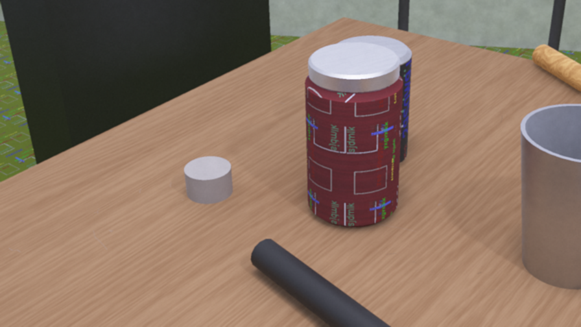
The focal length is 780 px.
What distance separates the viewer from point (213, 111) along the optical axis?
0.851 m

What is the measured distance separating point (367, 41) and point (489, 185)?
0.564 feet

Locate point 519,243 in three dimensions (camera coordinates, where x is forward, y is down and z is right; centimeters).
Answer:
(62.3, 6.4, 18.3)

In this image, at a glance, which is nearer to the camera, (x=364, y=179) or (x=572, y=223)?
(x=572, y=223)

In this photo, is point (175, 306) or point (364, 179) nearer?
point (175, 306)

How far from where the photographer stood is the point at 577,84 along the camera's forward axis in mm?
852

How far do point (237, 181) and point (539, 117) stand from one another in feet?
0.915

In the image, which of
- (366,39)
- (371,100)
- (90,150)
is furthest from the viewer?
(90,150)

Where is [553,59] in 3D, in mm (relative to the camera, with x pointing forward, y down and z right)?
(891, -119, 301)

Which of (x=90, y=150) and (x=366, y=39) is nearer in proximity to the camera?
(x=366, y=39)

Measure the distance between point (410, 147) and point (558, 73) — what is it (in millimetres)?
235

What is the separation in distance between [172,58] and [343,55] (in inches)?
54.28

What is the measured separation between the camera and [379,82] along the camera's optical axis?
0.585 metres

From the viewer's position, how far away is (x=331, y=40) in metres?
1.025

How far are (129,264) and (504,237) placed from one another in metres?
0.302

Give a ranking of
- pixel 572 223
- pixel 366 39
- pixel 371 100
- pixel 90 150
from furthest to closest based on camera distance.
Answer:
pixel 90 150 → pixel 366 39 → pixel 371 100 → pixel 572 223

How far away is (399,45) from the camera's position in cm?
70.6

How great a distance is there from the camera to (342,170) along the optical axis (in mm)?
617

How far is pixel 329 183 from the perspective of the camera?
24.75 inches

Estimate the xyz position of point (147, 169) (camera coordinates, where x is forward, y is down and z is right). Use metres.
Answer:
(0.745, 0.006, -0.137)

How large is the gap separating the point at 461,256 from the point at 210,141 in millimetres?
297

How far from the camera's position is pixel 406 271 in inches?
23.48

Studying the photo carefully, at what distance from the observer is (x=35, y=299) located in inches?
22.90
